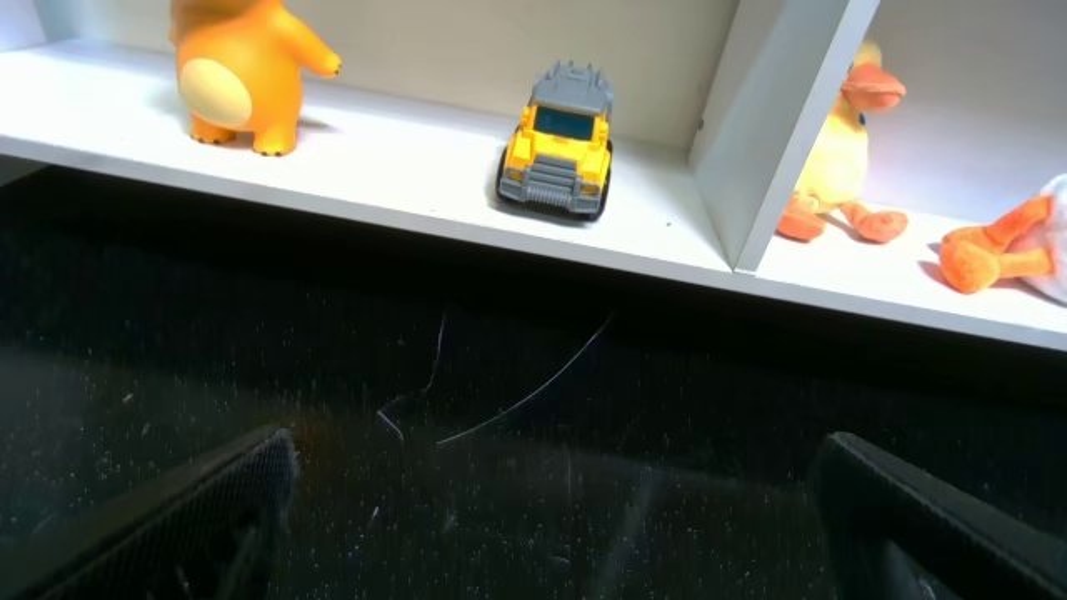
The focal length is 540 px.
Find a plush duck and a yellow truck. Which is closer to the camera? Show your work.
Plush duck: pixel (842, 159), depth: about 34.5 cm
Yellow truck: pixel (559, 142), depth: about 28.5 cm
Comparison: 28.5 < 34.5
Closer: yellow truck
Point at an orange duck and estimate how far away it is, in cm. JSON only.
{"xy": [247, 75], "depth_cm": 29.2}
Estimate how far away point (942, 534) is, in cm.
6.7
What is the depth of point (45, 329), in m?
0.313
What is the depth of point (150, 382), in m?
0.293
